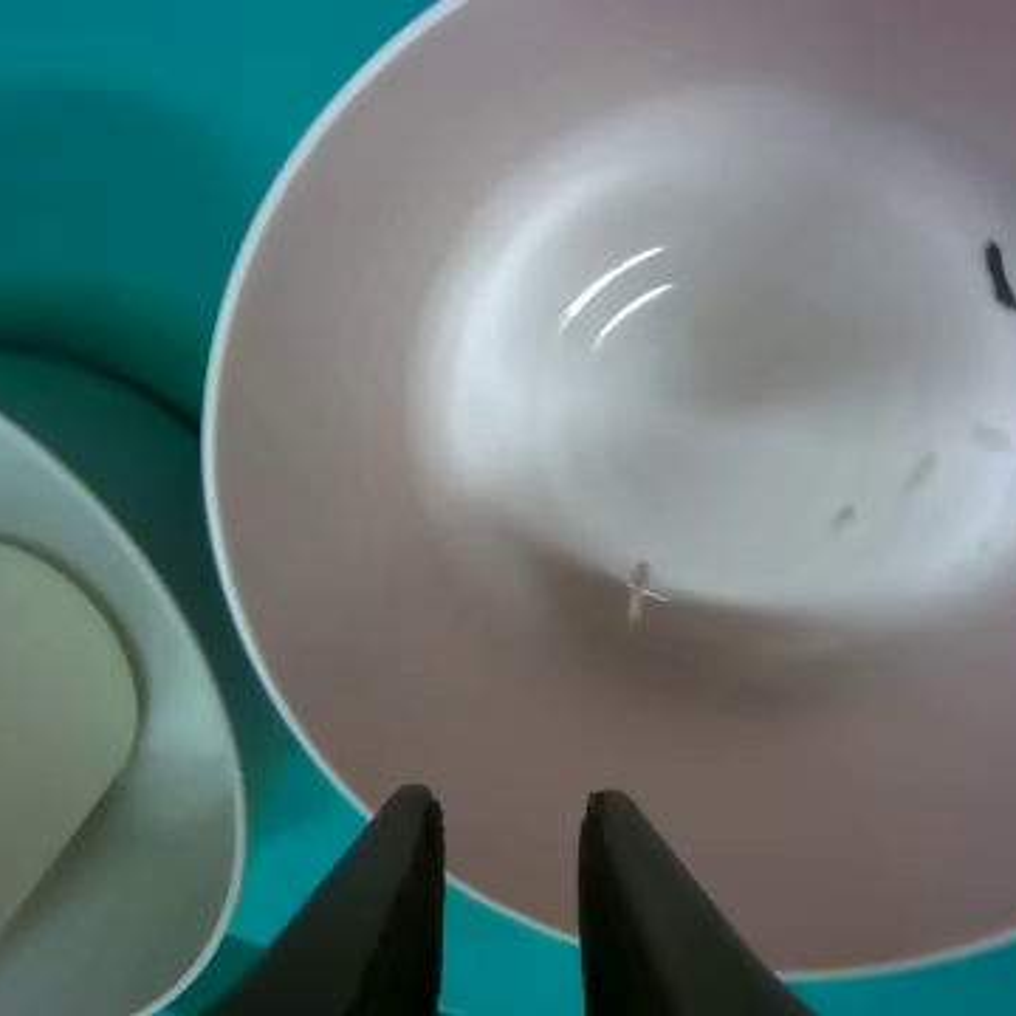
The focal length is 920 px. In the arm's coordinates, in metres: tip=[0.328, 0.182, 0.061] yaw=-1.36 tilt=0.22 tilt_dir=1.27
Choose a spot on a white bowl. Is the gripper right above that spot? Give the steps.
White bowl: at (805, 396)
Spot straight below the gripper: (574, 610)
Gap right in the image ~ 0.033 m
Gap up in the image ~ 0.036 m
Image right, in the arm's axes = (cos(yaw), sin(yaw)) = (cos(-1.36), sin(-1.36)) = (0.209, -0.978)
Image up, in the arm's axes = (-sin(yaw), cos(yaw)) = (0.978, 0.209)
Move = gap right * image right + gap up * image up = 0.033 * (0.209, -0.978) + 0.036 * (0.978, 0.209) = (0.042, -0.025) m
Target = tip + move = (0.328, 0.182) + (0.042, -0.025) = (0.370, 0.157) m
Distance to move = sqrt(0.042**2 + (-0.025)**2) = 0.049 m
Lined up (within 0.02 m)? 0.049 >= 0.02, so no
